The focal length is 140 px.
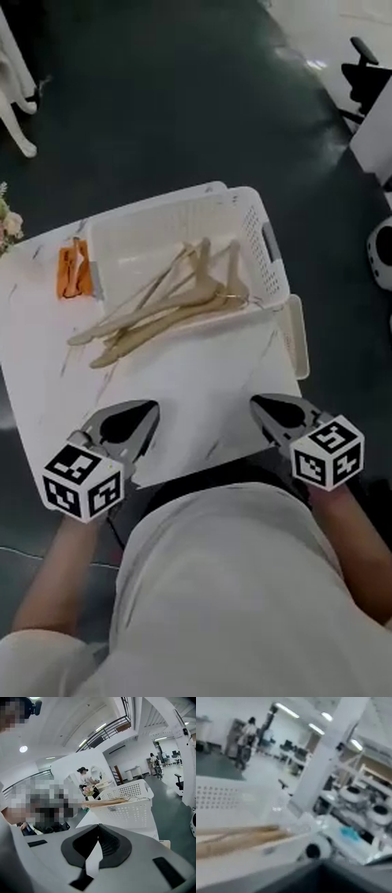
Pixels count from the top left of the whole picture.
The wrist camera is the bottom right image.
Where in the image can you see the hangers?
(213, 839)

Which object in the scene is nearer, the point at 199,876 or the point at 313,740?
the point at 199,876

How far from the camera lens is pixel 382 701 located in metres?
2.04

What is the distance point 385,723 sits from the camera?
2773mm

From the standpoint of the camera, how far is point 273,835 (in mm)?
300

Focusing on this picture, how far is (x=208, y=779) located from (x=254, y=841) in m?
0.24

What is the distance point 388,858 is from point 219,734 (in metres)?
4.74

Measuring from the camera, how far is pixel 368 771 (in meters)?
5.95

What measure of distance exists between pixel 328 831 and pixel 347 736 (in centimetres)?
119.6

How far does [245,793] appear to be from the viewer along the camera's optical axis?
0.48 meters

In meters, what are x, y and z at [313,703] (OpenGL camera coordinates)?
(0.525, 2.766, -3.835)

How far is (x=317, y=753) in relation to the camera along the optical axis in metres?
1.69

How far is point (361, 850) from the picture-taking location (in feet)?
5.24

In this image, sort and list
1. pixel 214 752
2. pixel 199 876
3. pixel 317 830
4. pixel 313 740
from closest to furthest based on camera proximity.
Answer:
pixel 199 876 < pixel 317 830 < pixel 214 752 < pixel 313 740

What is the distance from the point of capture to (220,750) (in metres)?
4.09

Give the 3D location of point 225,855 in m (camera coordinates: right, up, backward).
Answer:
(-0.111, -0.095, -0.216)

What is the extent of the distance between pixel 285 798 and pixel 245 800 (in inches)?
5.53

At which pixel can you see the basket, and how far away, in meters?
(209, 796), 0.406 meters

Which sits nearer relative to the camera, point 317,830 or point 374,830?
point 317,830
